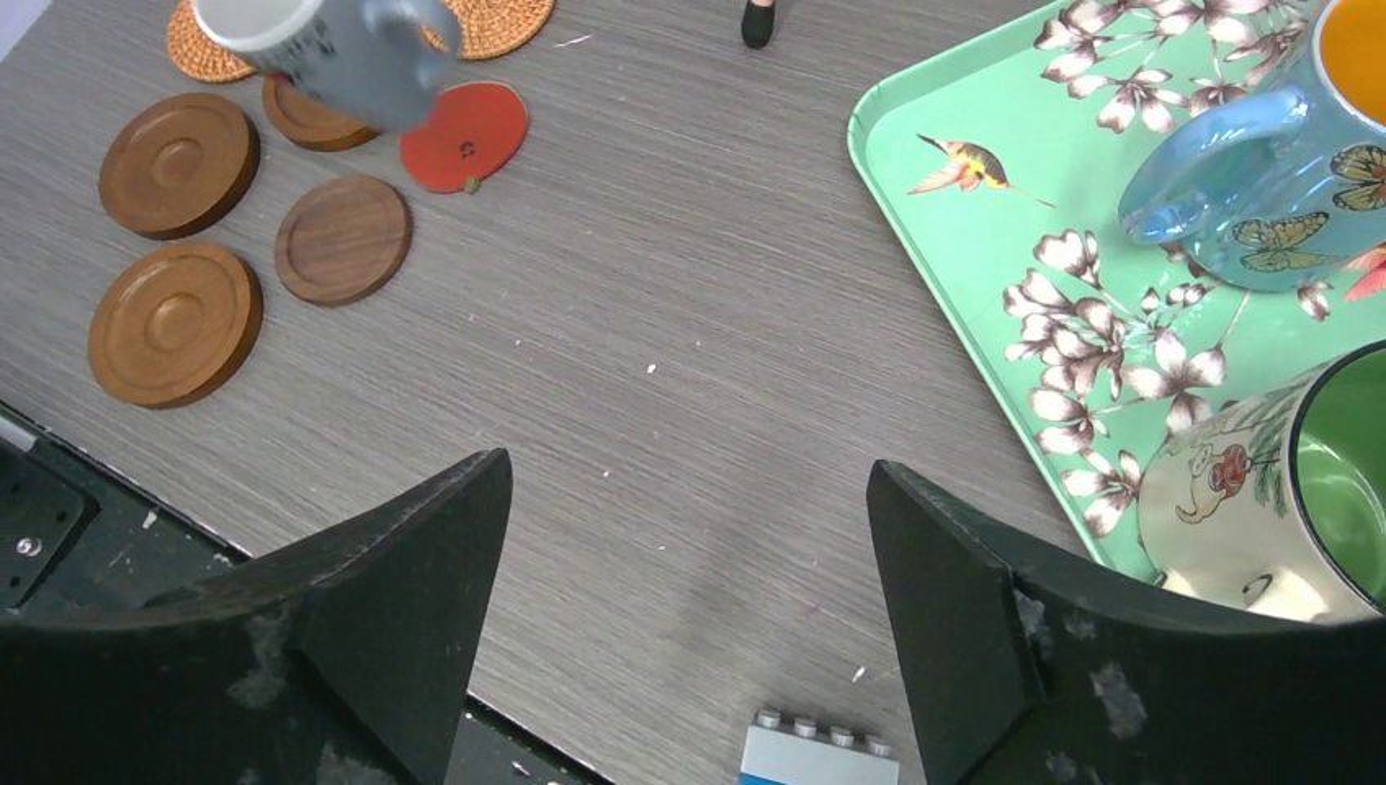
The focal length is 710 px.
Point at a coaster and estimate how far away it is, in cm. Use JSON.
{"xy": [175, 322], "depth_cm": 43.6}
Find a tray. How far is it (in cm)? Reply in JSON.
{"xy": [1118, 344], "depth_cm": 35.4}
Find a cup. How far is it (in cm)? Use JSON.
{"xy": [1257, 188], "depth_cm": 29.3}
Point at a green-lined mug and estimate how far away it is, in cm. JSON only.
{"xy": [1262, 486], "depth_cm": 23.5}
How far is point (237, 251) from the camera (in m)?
0.452
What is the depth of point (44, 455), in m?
0.425
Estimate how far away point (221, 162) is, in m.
0.464
